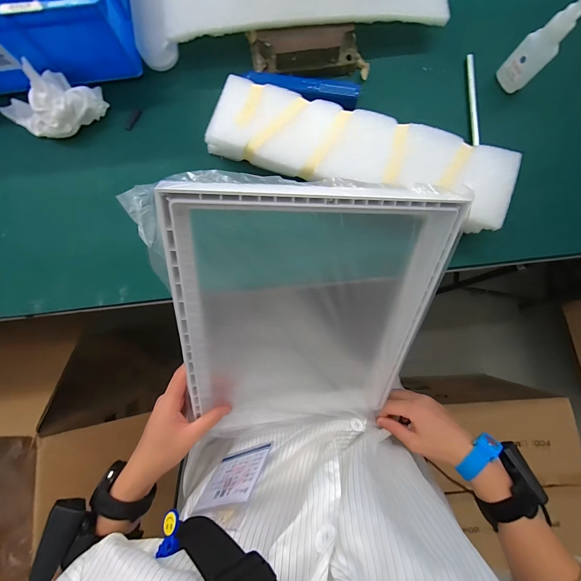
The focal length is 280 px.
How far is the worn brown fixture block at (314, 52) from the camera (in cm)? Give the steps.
Edges: (252, 63), (368, 63)
Actual span ≈ 13.7 cm
Span in the image = 368 - 252 = 116 px
Distance from the camera = focal length * actual span / span in the image = 280 * 13.7 / 116 = 33.1 cm
